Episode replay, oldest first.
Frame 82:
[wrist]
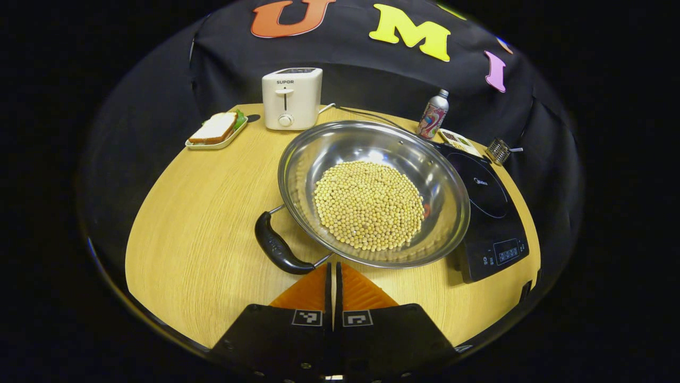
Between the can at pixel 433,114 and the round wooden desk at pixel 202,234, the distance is 22.9 inches.
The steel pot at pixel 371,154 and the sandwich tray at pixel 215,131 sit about 13.6 inches from each other.
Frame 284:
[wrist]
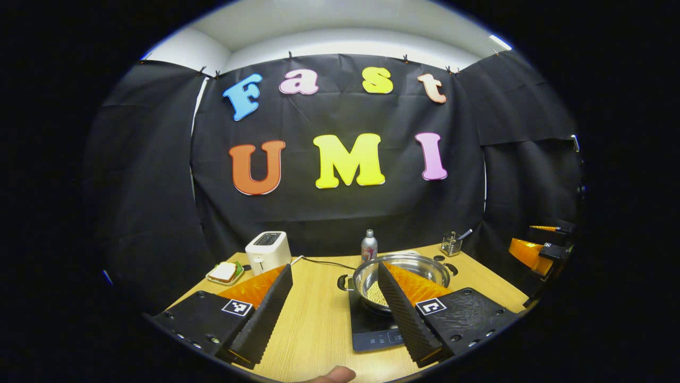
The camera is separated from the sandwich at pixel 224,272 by 19.0 inches.
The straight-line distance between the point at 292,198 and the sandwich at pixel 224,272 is 20.9 inches.
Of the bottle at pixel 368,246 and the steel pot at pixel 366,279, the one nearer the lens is the steel pot.
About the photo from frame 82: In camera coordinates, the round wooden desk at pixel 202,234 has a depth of 7.1 inches.
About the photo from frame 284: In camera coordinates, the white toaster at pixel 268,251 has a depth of 20.4 inches.
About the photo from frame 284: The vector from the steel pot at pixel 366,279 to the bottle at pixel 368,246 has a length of 7.3 inches.
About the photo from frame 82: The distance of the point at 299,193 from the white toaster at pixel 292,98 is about 9.4 inches.
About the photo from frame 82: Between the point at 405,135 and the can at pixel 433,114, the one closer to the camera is the point at 405,135.
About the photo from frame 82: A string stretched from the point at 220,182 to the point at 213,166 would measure 2.4 inches.
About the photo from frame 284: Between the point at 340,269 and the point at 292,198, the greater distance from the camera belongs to the point at 292,198.
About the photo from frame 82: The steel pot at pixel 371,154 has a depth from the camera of 11.8 inches.
